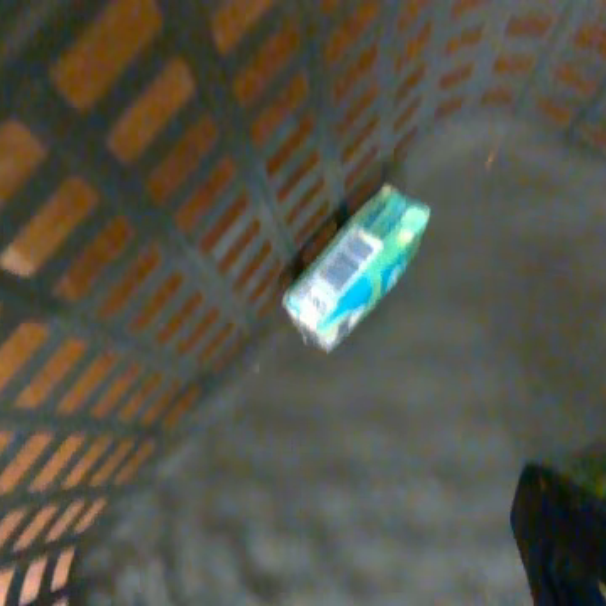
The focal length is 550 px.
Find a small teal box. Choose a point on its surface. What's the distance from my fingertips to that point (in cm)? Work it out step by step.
Where the fingertips would meet: at (242, 498), depth ≈ 9.5 cm
Small teal box: at (359, 266), depth ≈ 24.2 cm
Forward = object depth - fingertip depth = 24.2 - 9.5 = 14.7 cm
Right of the fingertips ≈ 5.0 cm
Down from the fingertips ≈ -5.0 cm
Total distance = √(forward² + right² + down²) = √(14.7² + 5.0² + (-5.0)²) = 16.3 cm
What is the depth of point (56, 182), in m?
0.120
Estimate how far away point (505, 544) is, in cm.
25.7
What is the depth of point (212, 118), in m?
0.148
